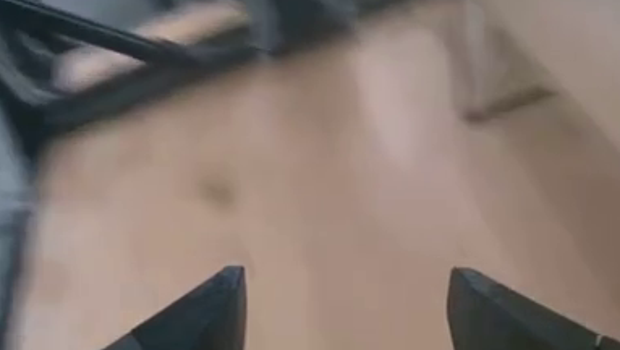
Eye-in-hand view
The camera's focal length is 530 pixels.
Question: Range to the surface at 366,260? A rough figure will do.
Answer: That's 41 centimeters.

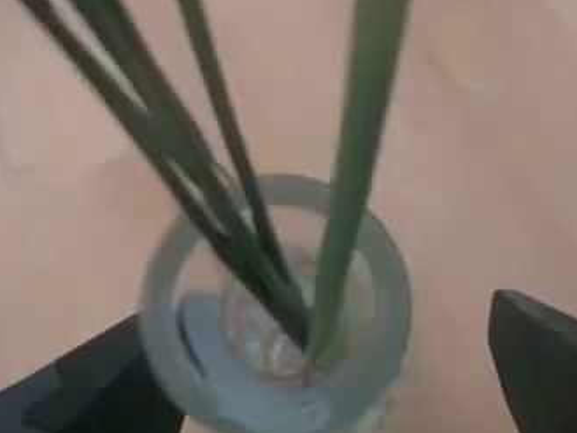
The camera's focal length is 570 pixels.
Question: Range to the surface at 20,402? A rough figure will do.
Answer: That's 7 centimeters.

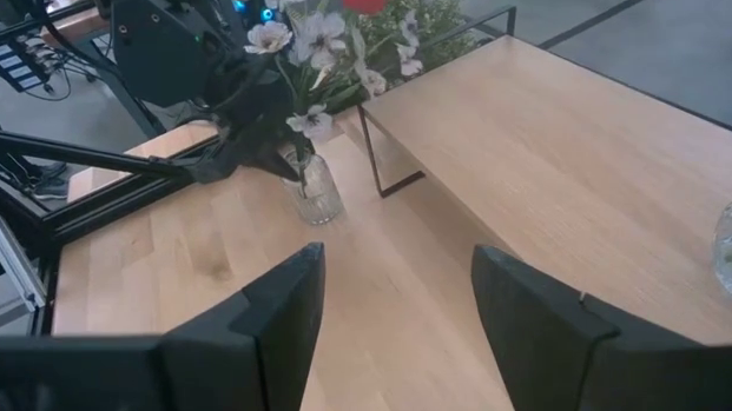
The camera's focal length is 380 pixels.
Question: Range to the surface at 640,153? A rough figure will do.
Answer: That's 30 centimeters.

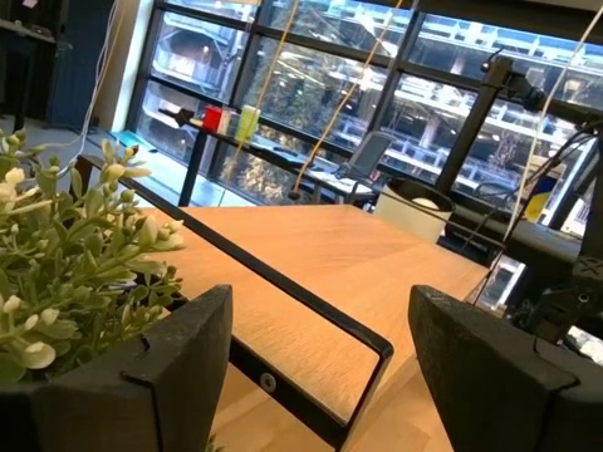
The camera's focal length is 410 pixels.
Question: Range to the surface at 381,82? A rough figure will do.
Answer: That's 349 centimeters.

